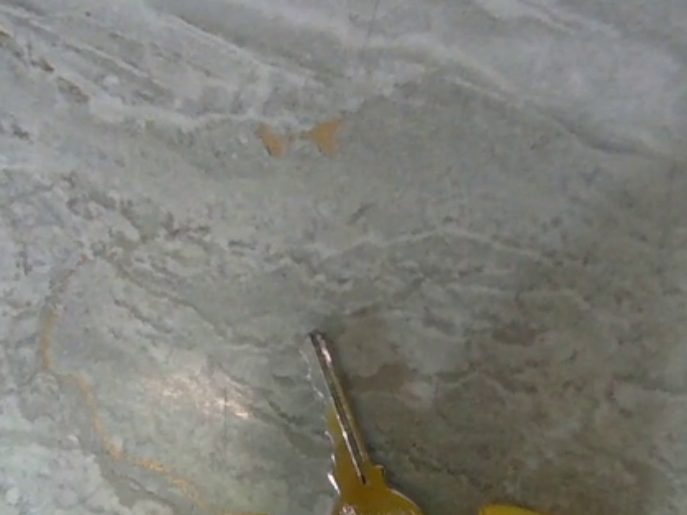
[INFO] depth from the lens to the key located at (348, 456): 3.6 inches
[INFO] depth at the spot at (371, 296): 3.5 inches
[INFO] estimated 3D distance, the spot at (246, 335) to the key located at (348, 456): 0.9 inches
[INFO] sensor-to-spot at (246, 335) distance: 3.7 inches
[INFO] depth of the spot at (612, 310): 3.2 inches
